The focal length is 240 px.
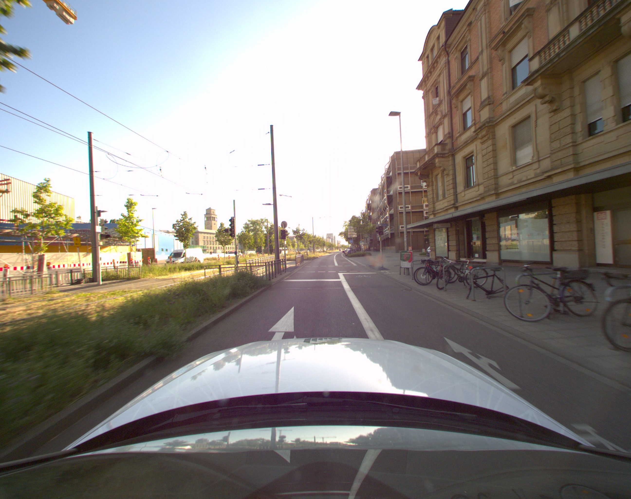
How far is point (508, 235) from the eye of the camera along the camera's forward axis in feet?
43.6

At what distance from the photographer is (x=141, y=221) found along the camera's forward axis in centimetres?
2918

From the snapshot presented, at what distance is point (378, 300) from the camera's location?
270 inches

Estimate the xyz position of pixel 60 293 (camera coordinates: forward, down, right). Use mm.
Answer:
(10781, 2062, -11840)

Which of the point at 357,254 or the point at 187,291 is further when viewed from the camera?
the point at 357,254

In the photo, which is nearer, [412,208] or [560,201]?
[560,201]

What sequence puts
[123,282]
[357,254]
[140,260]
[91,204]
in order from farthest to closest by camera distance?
[357,254], [140,260], [91,204], [123,282]

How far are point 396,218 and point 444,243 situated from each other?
31.6 m

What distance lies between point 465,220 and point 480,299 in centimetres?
1282

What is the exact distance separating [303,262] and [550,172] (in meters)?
20.0

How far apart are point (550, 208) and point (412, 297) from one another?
8.82m

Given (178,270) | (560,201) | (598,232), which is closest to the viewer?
(598,232)

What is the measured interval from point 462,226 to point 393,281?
35.3 ft

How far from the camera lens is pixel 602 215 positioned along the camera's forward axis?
913cm

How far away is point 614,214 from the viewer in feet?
28.6

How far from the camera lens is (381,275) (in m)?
12.6

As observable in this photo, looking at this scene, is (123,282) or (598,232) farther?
(123,282)

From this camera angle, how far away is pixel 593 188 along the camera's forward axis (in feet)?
28.6

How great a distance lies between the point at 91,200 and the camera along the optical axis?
15.5 m

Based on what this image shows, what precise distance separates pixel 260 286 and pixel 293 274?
5.29 meters

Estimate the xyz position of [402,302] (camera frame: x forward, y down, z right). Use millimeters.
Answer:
(6522, 1488, 2276)

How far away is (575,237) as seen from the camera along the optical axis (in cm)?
960

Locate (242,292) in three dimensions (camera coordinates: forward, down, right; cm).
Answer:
(750, 139, -247)
